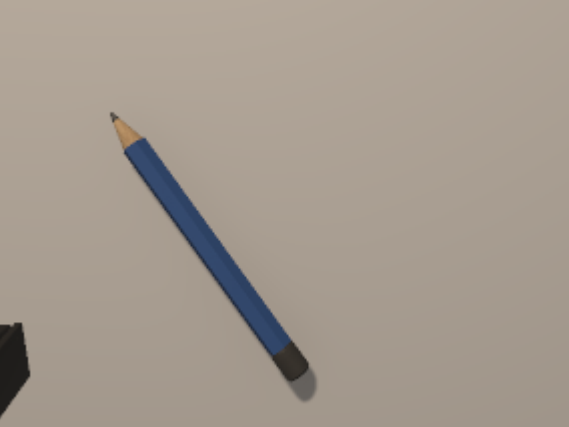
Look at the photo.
Give the depth of the pencil located at (211, 251) relative to the camera. Reply in plain English.
It's about 9.7 inches away.

Quick check: how far is the pencil located at (211, 251) from the surface at (361, 189)? Reply in plain English.
Best guess: 2.4 inches.

The surface at (285, 369) — depth? Reply in plain English.
Depth: 9.7 inches.

Camera distance of the surface at (361, 189)? Reply in plain English.
9.6 inches.

Need depth of the surface at (77, 119) from the camera. Reply in plain English.
Approximately 10.1 inches.

What's the range from the camera to the surface at (455, 67)? Reply in plain English.
The depth is 9.3 inches.

Report the point-to-point distance between the surface at (285, 369) and the surface at (455, 67). Reply in plain English.
Roughly 5.1 inches in a straight line.

